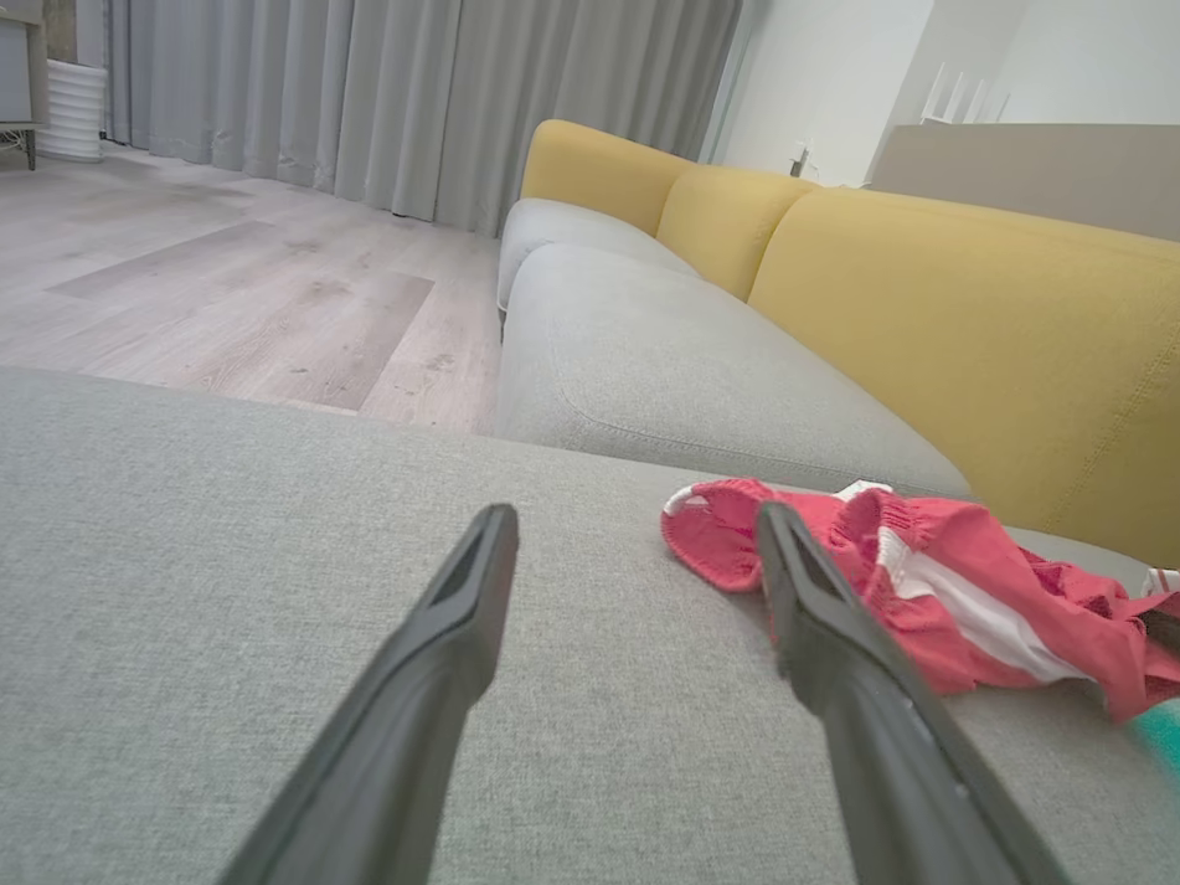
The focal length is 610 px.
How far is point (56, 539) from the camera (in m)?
0.220
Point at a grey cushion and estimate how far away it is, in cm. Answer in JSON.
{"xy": [652, 374], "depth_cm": 69.1}
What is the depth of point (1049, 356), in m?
0.746
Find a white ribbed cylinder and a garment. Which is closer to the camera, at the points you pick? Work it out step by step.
White ribbed cylinder: pixel (67, 140), depth ≈ 224.8 cm
Garment: pixel (999, 616), depth ≈ 27.3 cm
Comparison: 27.3 < 224.8
Closer: garment
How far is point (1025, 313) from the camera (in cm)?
79.0
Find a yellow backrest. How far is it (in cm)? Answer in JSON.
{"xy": [1098, 358], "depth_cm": 68.5}
